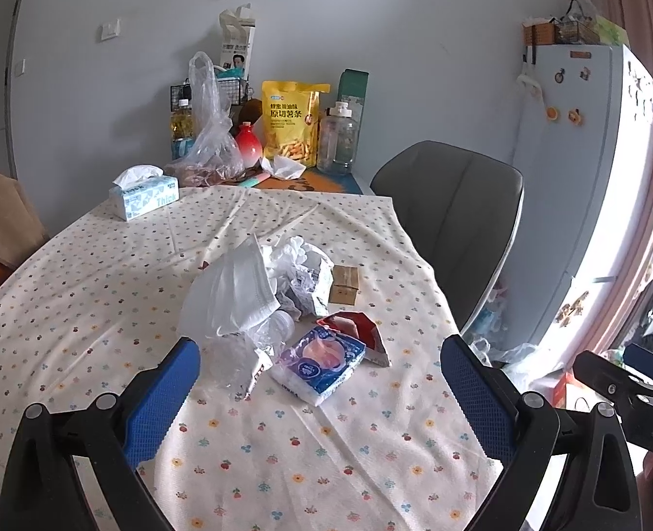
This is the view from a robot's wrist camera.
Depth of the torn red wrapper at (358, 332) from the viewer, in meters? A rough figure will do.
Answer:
0.28 m or so.
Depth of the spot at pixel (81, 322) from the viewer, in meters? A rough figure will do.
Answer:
0.26 m or so.
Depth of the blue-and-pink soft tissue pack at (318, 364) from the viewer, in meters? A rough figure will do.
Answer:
0.25 m or so.
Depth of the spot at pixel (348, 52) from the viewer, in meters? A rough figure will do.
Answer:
0.89 m or so.
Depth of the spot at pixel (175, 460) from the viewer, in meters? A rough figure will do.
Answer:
0.16 m or so.
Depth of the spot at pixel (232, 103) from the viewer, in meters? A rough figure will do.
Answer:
0.85 m or so.
